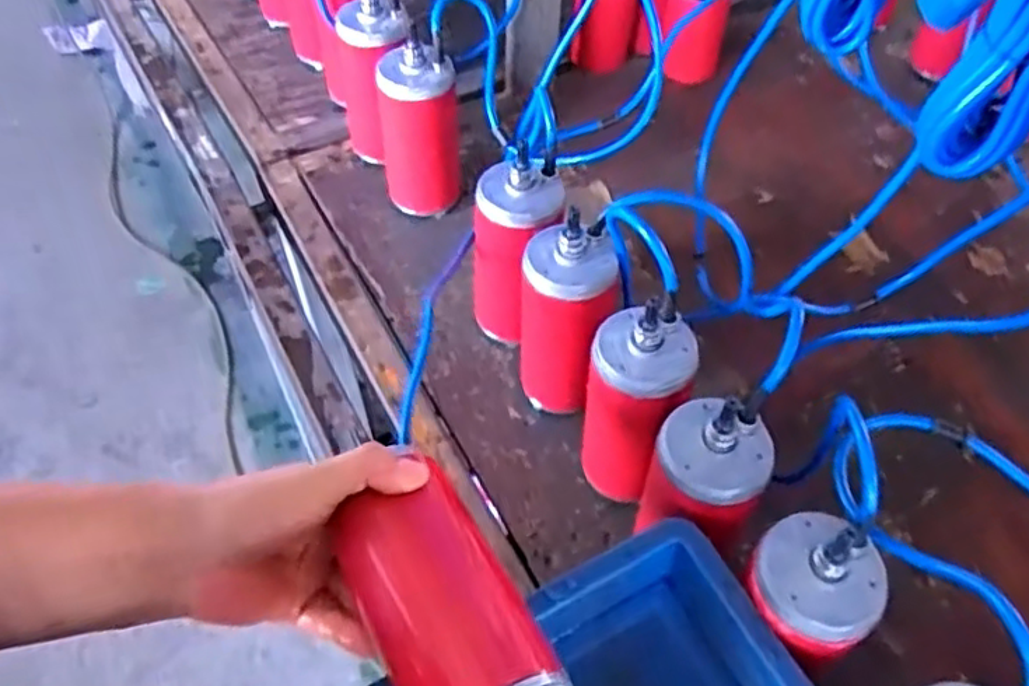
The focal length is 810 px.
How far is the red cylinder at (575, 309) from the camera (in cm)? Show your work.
Edge pixels: (573, 208), (567, 415)
True size ≈ 17.5 cm
Size in the image = sqrt((573 - 567)^2 + (415 - 208)^2) = 207 px
Depth = focal length * true size / size in the image = 810 * 17.5 / 207 = 68.5 cm
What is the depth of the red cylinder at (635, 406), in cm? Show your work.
Edge pixels: (667, 295), (605, 498)
True size ≈ 16.4 cm
Size in the image = sqrt((667 - 605)^2 + (498 - 295)^2) = 212 px
Depth = focal length * true size / size in the image = 810 * 16.4 / 212 = 62.7 cm
